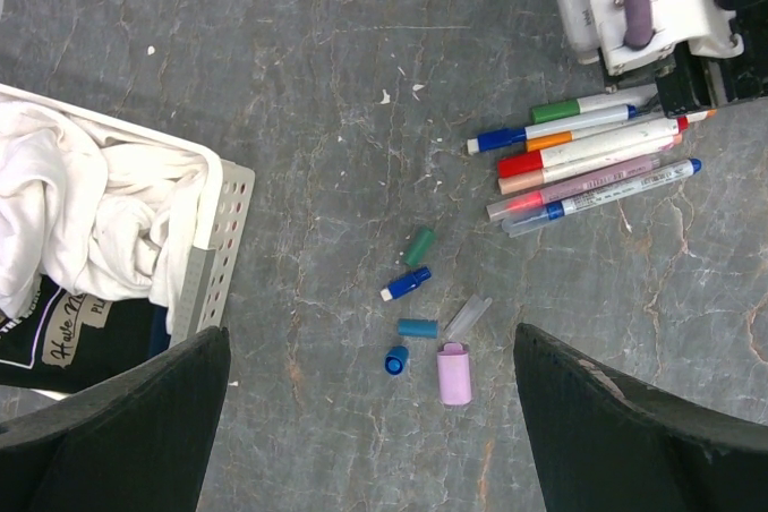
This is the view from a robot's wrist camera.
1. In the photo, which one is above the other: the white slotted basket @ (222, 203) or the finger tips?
the white slotted basket @ (222, 203)
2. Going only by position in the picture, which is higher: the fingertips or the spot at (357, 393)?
the fingertips
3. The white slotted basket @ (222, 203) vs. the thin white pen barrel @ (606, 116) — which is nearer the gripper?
the white slotted basket
